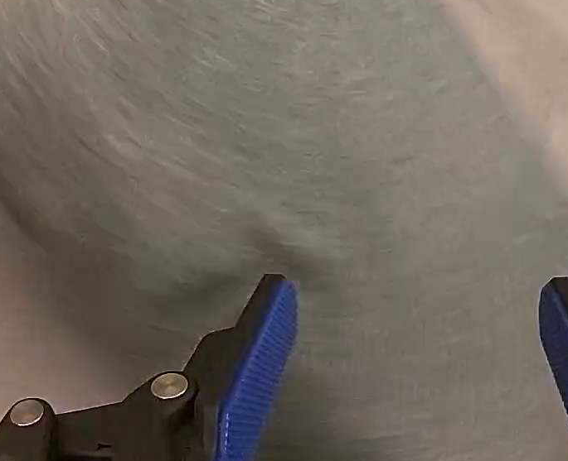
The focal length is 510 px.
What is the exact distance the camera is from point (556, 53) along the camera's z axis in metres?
0.474

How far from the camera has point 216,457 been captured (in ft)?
0.247

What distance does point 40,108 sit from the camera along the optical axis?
6.38 inches

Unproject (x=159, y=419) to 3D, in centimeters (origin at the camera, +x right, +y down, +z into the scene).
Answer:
(-2.2, 3.2, 8.1)

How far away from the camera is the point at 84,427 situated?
8.3 centimetres

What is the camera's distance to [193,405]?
86 millimetres

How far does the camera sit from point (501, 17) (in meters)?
0.429

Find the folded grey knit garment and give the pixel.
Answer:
(220, 102)

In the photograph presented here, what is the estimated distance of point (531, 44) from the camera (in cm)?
44.8

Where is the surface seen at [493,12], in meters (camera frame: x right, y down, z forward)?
(0.193, -0.206, 0.424)

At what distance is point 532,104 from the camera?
0.409m
